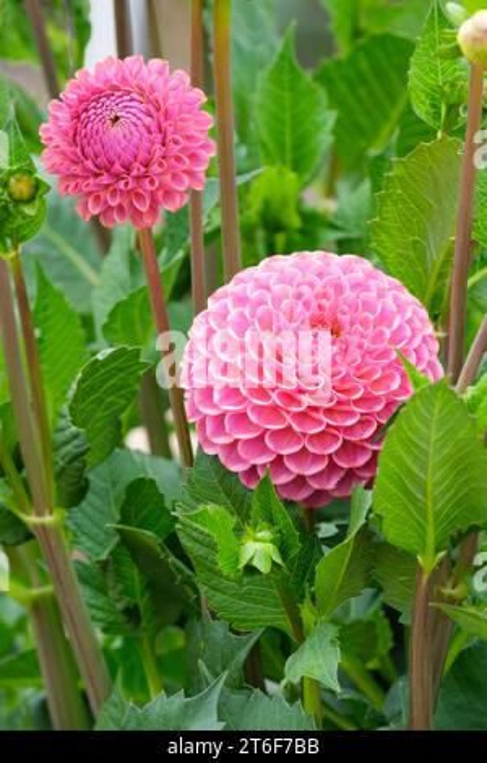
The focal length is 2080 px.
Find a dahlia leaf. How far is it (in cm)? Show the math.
Location: (419, 219)
Edges: (414, 294), (426, 143)
Size in the image = √((426 − 414)² + (294 − 143)²) = 151 px
Real size ≈ 6.3 cm
Depth = focal length × real size / size in the image = 2080 × 6.3 / 151 = 86.8 cm
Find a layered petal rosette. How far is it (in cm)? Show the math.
Location: (305, 372)
Edges: (228, 466), (383, 275)
Size in the image = √((383 − 228)² + (466 − 275)²) = 246 px
Real size ≈ 9.4 cm
Depth = focal length × real size / size in the image = 2080 × 9.4 / 246 = 79.5 cm
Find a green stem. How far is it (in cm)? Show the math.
Location: (33, 362)
Edges: (15, 249), (52, 484)
Size in the image = √((52 − 15)² + (484 − 249)²) = 238 px
Real size ≈ 10.0 cm
Depth = focal length × real size / size in the image = 2080 × 10.0 / 238 = 87.4 cm
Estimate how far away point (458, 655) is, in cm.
89.9
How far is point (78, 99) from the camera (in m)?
0.799
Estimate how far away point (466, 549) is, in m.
0.804
